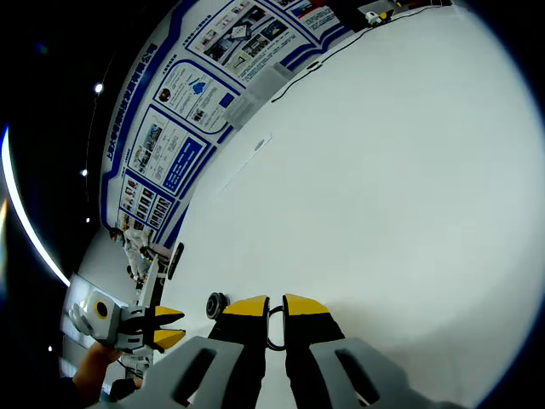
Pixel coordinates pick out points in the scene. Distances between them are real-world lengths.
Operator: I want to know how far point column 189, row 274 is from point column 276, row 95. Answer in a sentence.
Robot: The distance of point column 189, row 274 from point column 276, row 95 is about 89.7 centimetres.
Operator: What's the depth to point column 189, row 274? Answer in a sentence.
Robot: The estimated depth of point column 189, row 274 from the camera is 42.0 centimetres.
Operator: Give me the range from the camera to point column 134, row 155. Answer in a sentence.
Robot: Point column 134, row 155 has a depth from the camera of 191.8 centimetres.
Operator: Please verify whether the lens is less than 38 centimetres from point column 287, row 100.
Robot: No.
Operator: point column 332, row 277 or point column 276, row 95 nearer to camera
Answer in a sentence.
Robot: In this photo, of point column 332, row 277 and point column 276, row 95, the one closer to the camera is point column 332, row 277.
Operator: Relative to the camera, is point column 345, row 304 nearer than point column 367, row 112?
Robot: Yes.
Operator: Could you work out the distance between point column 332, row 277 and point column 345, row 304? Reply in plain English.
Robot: Straight-line distance, point column 332, row 277 to point column 345, row 304: 2.7 centimetres.
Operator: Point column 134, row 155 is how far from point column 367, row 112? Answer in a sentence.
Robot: The distance separating point column 367, row 112 and point column 134, row 155 is roughly 283.6 centimetres.
